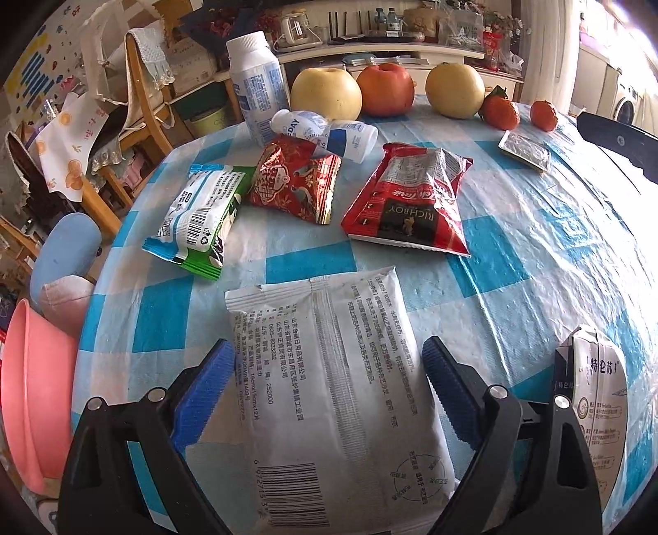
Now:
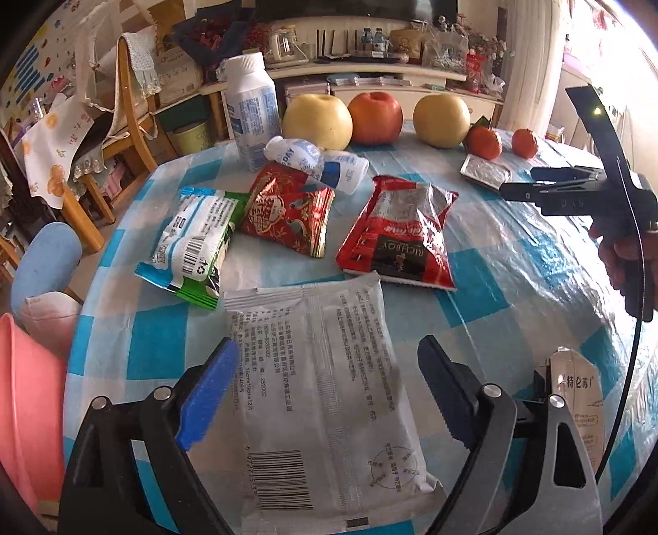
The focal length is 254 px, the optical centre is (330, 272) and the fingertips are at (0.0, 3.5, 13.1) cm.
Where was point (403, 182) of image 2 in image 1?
[413, 148]
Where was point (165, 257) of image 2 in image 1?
[170, 229]
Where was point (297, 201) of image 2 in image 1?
[301, 169]
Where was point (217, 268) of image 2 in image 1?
[221, 238]
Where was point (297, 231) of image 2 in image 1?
[302, 199]
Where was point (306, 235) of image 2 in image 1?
[311, 202]
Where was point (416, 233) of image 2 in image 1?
[426, 196]
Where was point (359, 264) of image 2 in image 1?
[365, 228]
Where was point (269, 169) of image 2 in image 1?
[276, 141]
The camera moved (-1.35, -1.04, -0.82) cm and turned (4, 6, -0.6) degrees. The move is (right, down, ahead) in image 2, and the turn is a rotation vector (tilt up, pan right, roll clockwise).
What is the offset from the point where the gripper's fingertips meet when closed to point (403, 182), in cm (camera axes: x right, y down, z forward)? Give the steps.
In image 1: (413, 148)
Lens distortion: too large to triangulate
Depth ≈ 20.4 cm
Right of the camera ≈ 6.3 cm
Down from the camera ≈ -7.8 cm
Offset = (right, down, depth) − fingertips = (6.3, -7.8, 20.4) − (0.0, 3.5, 13.1) = (6.3, -11.3, 7.3) cm
Between the fingers? no
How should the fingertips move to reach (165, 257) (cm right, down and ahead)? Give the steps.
In image 1: (170, 229)
Lens distortion: large, but it has little effect on this depth
Without the rotation = (170, 229) rotated by (-4, -6, 0.6) degrees = (132, 243)
Parallax in x = 132 − 165 = -33 px
Pixels from centre = 132 − 330 = -198 px
Depth = (focal length × move right − pixels from centre × move ahead) / parallax = (254 × (-1.35) − (-198) × (-0.82)) / (-33) = (-342.9 − 162.36) / (-33) = -505.26 / (-33) = 15.3 cm
Right of the camera ≈ -11.8 cm
Down from the camera ≈ -1.1 cm
Offset = (right, down, depth) − fingertips = (-11.8, -1.1, 15.3) − (0.0, 3.5, 13.1) = (-11.8, -4.6, 2.2) cm
Between the fingers? no
